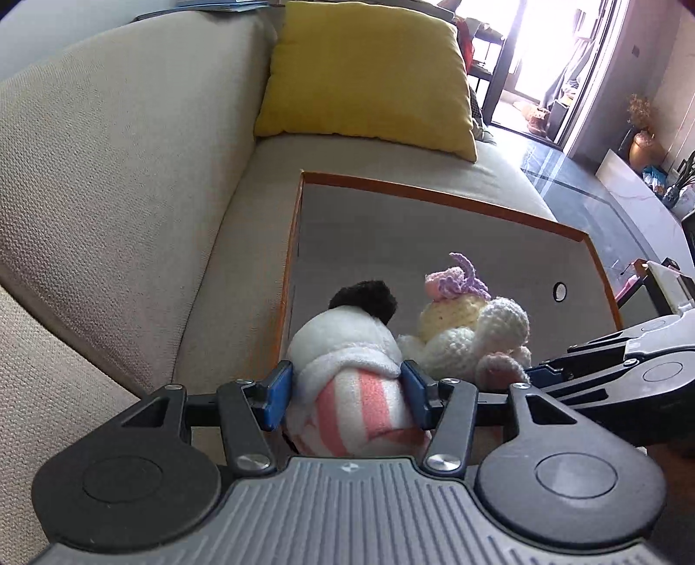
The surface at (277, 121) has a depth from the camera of 46.8 centimeters.
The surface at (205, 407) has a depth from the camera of 8.9 centimeters.
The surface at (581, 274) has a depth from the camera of 24.4 centimeters.
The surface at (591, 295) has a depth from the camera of 23.4 centimeters.
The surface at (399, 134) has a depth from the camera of 51.1 centimeters.
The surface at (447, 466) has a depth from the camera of 6.0 centimeters.
